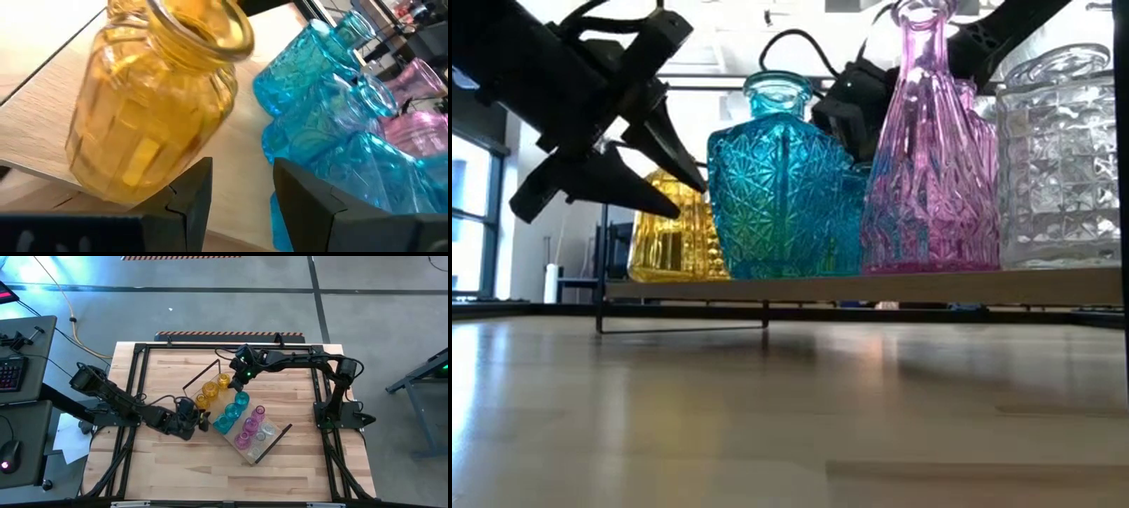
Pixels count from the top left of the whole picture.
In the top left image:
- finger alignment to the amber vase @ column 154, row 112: Left: 0.04 meters / up: 0.03 meters.
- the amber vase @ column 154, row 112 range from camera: 0.09 meters.
